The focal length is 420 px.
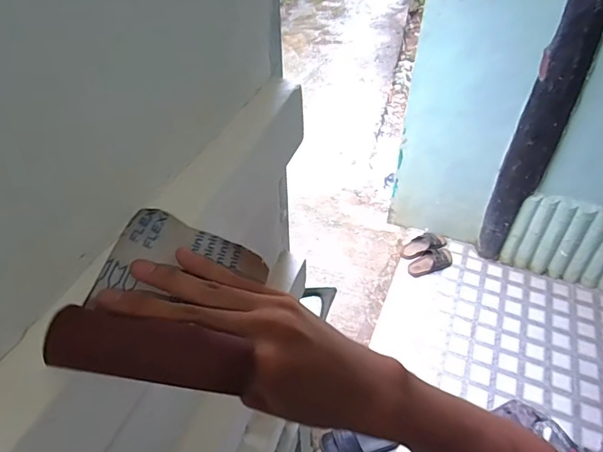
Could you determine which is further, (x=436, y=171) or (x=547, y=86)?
(x=436, y=171)

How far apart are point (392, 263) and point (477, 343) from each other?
552 mm

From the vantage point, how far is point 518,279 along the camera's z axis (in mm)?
2093

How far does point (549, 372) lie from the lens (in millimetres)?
1722

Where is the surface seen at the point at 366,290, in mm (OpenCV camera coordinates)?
(318, 317, 2049)

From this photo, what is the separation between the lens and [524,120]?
5.261 feet

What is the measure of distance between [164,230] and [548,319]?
2090 mm

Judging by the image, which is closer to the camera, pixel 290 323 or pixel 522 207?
pixel 290 323

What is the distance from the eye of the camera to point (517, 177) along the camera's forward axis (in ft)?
5.841

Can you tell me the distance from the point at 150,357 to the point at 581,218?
2.065m

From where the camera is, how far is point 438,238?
2233 millimetres

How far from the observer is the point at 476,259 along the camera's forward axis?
2.168 metres

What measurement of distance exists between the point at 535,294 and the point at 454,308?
1.353 ft

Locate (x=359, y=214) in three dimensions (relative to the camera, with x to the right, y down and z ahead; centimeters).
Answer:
(33.6, -6.7, 243.1)

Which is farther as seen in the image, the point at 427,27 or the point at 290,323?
the point at 427,27

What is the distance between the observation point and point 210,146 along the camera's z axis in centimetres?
36.2

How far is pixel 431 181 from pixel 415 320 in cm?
68.0

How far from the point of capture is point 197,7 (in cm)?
32.2

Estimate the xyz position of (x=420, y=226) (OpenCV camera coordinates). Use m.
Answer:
(0.646, 0.001, 2.280)

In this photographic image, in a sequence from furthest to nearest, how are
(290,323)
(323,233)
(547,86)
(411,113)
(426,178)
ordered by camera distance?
1. (323,233)
2. (426,178)
3. (411,113)
4. (547,86)
5. (290,323)

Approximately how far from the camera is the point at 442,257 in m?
2.121

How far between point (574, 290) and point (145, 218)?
7.379 feet

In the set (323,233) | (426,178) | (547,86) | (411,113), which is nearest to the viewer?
(547,86)
